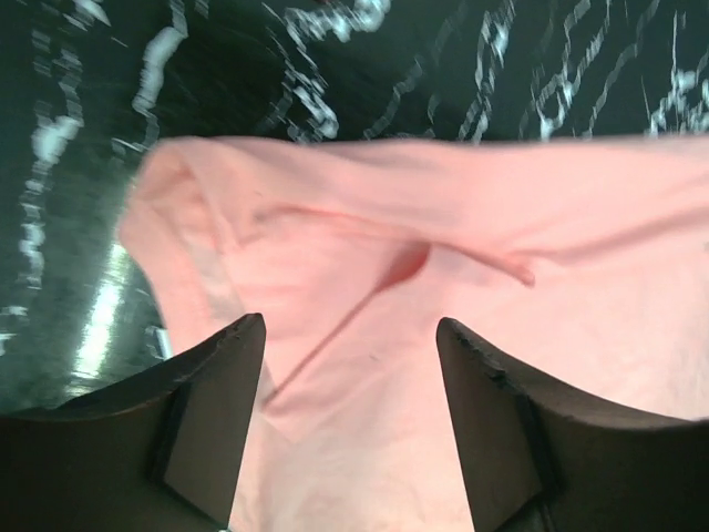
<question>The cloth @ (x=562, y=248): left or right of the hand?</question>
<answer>Right</answer>
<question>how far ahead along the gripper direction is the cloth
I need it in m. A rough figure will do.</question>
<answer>~0.15 m</answer>
